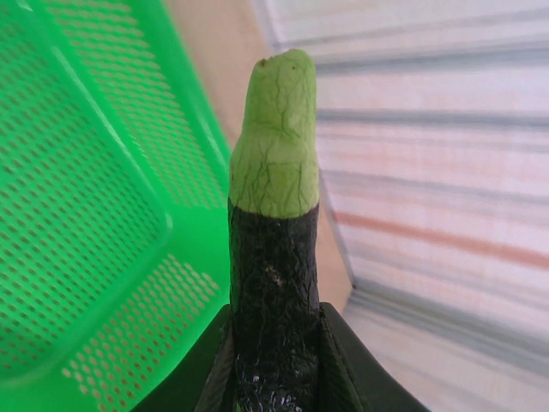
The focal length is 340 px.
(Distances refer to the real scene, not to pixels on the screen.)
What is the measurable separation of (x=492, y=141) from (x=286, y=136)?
446 millimetres

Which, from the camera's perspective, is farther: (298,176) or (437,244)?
(437,244)

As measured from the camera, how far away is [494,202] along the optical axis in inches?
19.34

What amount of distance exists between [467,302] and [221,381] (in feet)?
2.66

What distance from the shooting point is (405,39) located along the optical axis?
383mm

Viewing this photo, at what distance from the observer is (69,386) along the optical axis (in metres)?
0.27

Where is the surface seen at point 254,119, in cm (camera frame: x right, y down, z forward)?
(-0.4, -2.1, 8.2)

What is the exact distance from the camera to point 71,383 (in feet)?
0.90

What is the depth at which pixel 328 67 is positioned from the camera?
0.46m

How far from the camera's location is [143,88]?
244 mm

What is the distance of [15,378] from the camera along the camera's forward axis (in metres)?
0.26

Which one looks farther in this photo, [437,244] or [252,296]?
[437,244]

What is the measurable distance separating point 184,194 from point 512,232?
19.78 inches

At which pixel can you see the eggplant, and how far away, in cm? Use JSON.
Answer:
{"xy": [274, 336], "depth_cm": 7.9}

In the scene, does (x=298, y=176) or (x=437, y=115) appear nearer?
(x=298, y=176)

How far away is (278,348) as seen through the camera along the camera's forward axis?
7.9 centimetres

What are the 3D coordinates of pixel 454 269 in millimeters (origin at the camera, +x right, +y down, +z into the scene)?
(366, 132, 664)

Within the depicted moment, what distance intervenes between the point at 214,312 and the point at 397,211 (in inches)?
17.15
